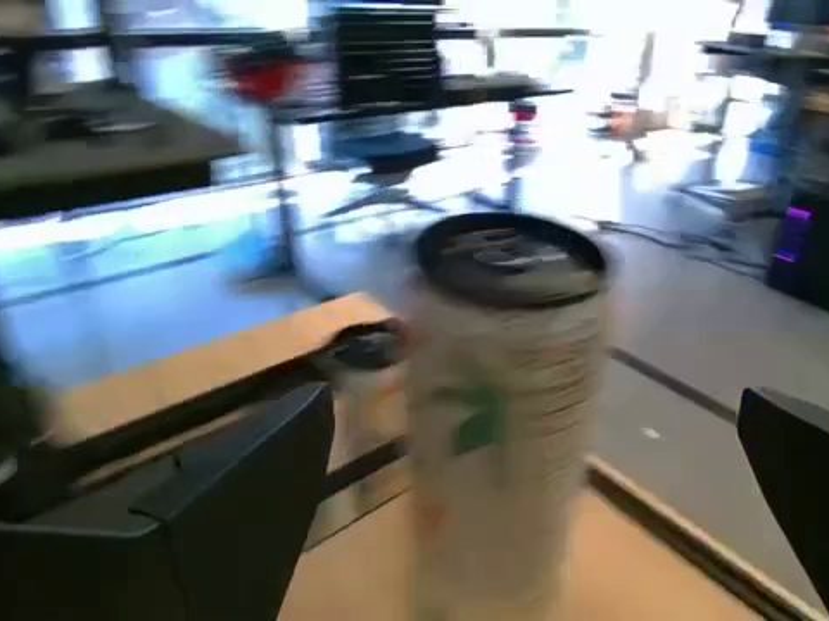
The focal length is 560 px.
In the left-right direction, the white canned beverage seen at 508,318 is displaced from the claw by 0.8 cm left.
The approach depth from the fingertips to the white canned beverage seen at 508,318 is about 5.2 cm.
